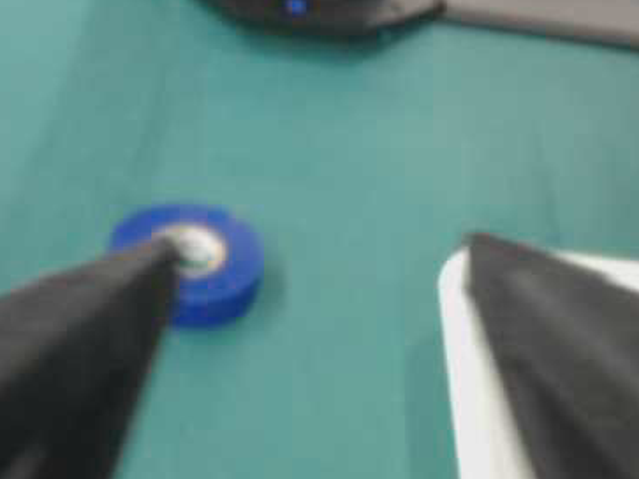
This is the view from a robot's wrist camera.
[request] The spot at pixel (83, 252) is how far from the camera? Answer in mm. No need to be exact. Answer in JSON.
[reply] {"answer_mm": 555}
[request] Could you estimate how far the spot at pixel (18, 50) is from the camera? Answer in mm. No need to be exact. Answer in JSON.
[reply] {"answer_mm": 690}
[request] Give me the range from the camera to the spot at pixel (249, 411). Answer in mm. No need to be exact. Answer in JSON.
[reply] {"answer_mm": 492}
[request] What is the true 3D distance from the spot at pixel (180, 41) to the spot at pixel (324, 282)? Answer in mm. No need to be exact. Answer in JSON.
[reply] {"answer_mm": 238}
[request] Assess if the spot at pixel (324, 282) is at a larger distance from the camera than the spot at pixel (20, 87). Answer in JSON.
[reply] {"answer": false}
